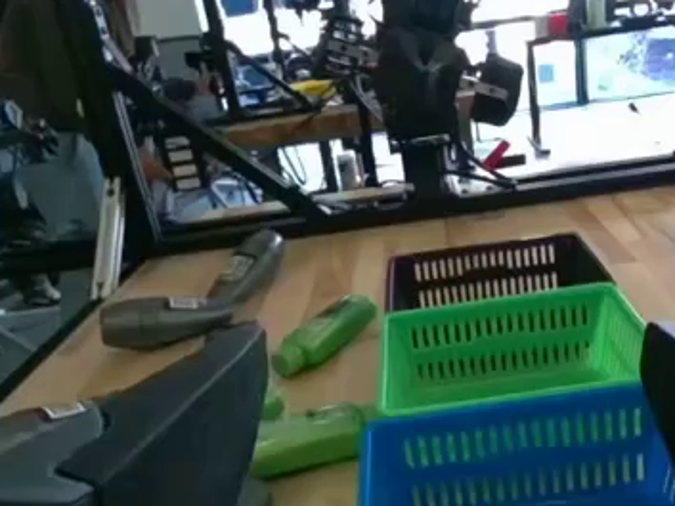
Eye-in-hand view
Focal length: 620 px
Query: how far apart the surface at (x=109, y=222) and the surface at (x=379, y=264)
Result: 32.0 centimeters
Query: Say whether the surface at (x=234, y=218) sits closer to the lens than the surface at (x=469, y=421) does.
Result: No
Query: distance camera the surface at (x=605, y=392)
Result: 28.5 centimeters
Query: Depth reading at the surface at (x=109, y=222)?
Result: 74.3 centimeters
